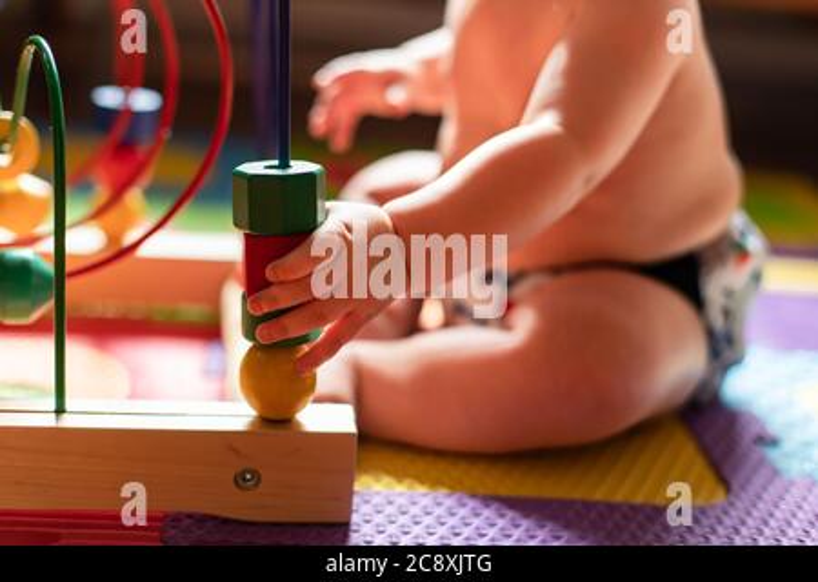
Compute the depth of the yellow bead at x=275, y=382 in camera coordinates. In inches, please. approximately 23.6 inches
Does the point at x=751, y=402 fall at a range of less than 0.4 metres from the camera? no
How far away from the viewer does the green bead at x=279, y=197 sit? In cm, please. approximately 57.4 centimetres
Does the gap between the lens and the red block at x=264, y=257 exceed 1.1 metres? no
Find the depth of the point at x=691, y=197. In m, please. approximately 0.730 metres
